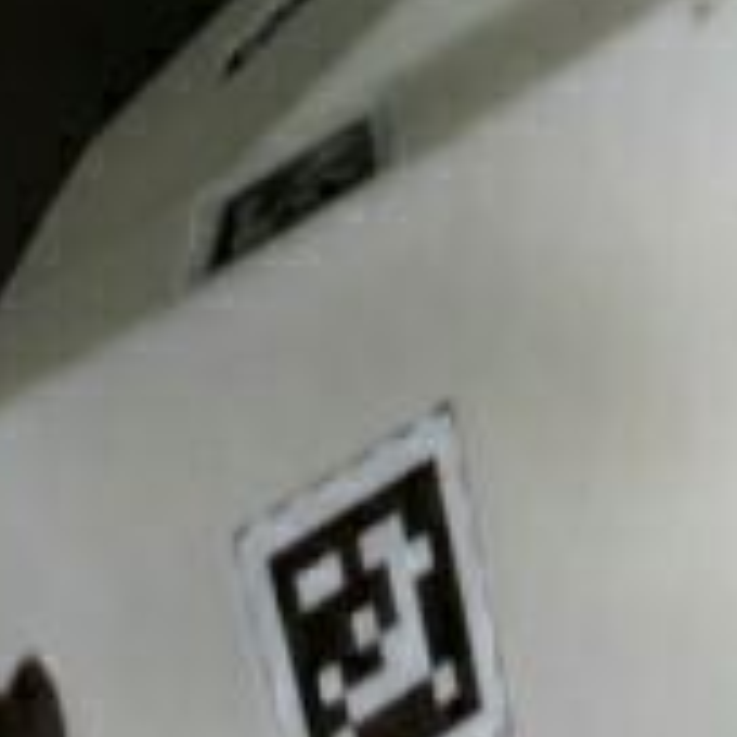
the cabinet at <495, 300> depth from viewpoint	9cm
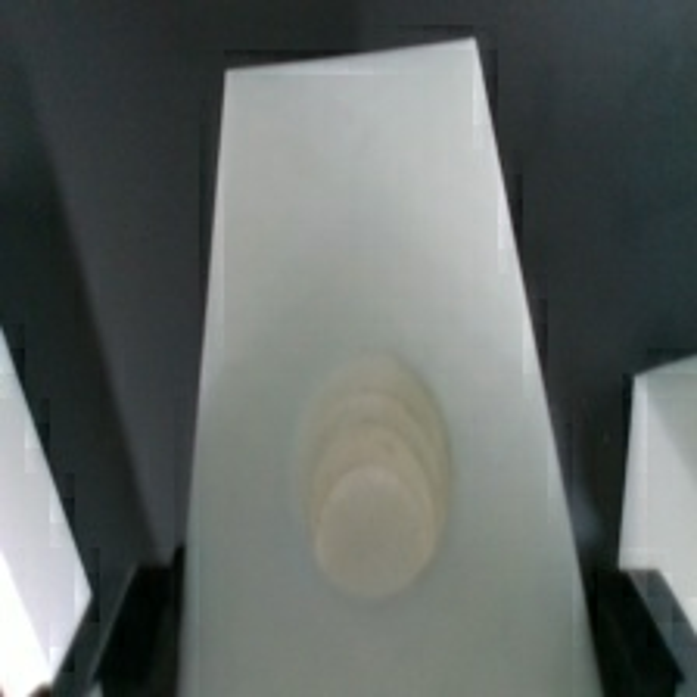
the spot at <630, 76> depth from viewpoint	16cm
